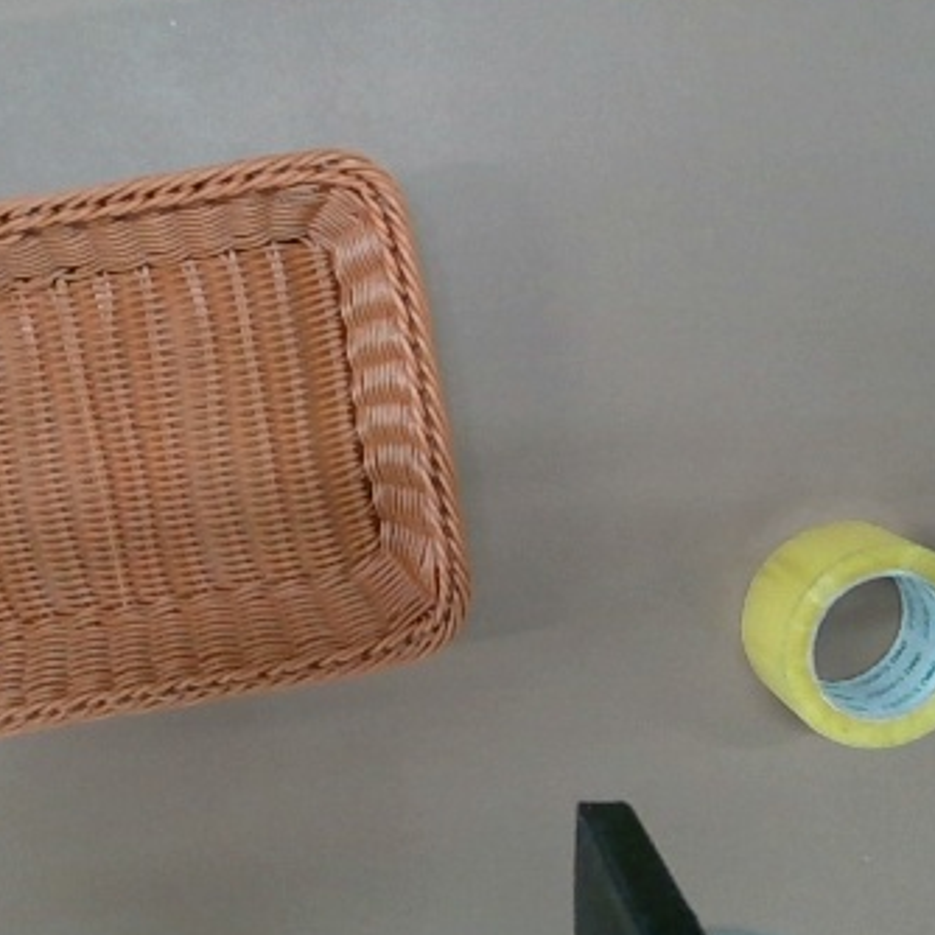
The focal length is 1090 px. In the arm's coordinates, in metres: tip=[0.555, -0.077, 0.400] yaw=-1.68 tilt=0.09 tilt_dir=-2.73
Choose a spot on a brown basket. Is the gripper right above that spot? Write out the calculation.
Brown basket: pixel (85, 454)
Going straight down, the gripper lands at: (271, 410)
Error right in the picture: about -0.094 m
Error up in the picture: about -0.020 m
Picture right, in the arm's axes = (cos(yaw), sin(yaw)) = (cos(-1.68), sin(-1.68)) = (-0.109, -0.994)
Picture up, in the arm's axes = (-sin(yaw), cos(yaw)) = (0.994, -0.109)
Move = error right * picture right + error up * picture up = -0.094 * (-0.109, -0.994) + (-0.020) * (0.994, -0.109) = (-0.010, 0.096) m
Target = tip + move = (0.555, -0.077) + (-0.010, 0.096) = (0.545, 0.019) m
Distance to move = sqrt((-0.010)^2 + 0.096^2) = 0.097 m
Lined up (within 0.02 m)? 0.097 >= 0.02, so no
